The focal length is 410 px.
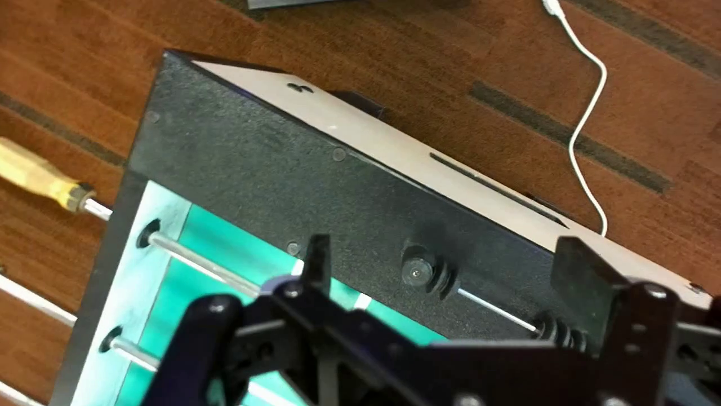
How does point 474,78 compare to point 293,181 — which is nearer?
point 293,181

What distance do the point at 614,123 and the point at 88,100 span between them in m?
1.577

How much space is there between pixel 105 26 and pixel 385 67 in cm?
85.3

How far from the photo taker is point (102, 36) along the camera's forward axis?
1.255m

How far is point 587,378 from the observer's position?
0.265 feet

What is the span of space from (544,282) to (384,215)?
0.487 ft

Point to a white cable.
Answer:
(588, 107)

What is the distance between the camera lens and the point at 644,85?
3.675 ft

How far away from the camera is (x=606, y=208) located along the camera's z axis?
1205mm

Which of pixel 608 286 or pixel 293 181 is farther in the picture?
pixel 293 181

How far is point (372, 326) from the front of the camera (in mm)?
93

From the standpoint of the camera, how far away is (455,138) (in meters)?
1.207

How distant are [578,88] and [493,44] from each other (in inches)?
10.33

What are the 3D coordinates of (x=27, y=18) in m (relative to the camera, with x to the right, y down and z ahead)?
(-1.031, -0.569, 1.272)

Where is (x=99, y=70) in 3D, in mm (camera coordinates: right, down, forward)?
(-817, -415, 1280)

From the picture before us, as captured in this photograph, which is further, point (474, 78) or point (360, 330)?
point (474, 78)

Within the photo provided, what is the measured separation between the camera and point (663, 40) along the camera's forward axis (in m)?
1.092

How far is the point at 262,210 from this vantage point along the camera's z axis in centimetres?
37.6
